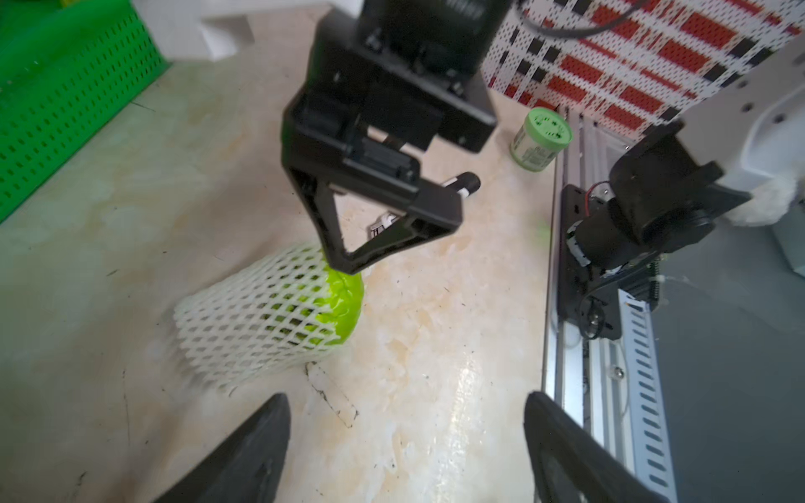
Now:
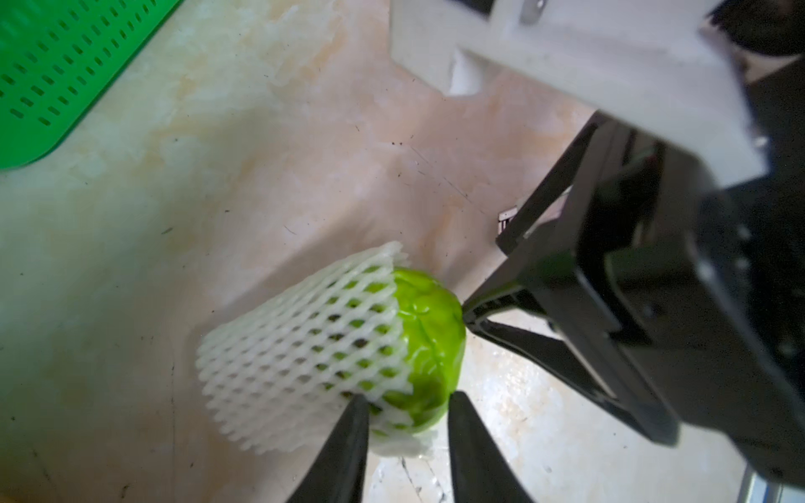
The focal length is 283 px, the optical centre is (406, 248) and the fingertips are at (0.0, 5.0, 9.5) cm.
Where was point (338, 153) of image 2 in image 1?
[254, 204]
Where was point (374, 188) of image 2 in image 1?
[283, 223]
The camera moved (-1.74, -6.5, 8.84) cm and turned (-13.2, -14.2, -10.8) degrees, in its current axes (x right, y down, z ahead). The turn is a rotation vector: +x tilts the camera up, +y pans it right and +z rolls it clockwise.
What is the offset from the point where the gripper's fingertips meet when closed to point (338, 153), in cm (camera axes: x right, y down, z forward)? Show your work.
Same point in image 1: (254, 204)
Lens distortion: small, but non-square pixels can throw off triangulation
Estimated depth ≈ 19.3 cm
Right of the camera ≈ -4.6 cm
Down from the camera ≈ -6.1 cm
From the fingertips = (right, down, depth) - fingertips = (-4.6, -6.1, 19.3) - (0.0, 5.0, 9.5) = (-4.6, -11.1, 9.8) cm
Would the fingertips close on that exact spot? no
